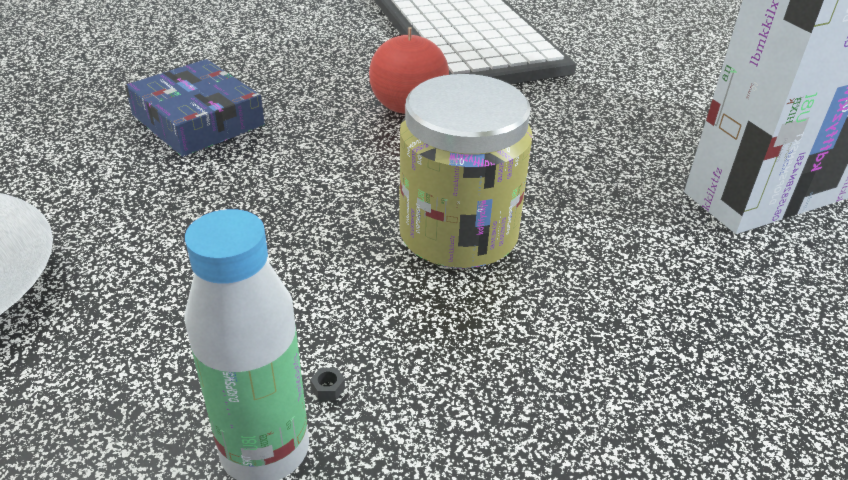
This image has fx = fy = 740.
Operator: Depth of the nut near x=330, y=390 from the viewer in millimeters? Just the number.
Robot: 390
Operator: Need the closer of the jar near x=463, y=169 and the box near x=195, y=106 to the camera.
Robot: jar
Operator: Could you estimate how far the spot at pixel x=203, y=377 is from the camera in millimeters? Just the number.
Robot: 315
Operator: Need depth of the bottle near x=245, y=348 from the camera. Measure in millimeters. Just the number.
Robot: 296
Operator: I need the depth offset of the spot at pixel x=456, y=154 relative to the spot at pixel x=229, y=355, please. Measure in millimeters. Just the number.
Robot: 127
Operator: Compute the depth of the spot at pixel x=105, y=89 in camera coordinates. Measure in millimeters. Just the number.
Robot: 653
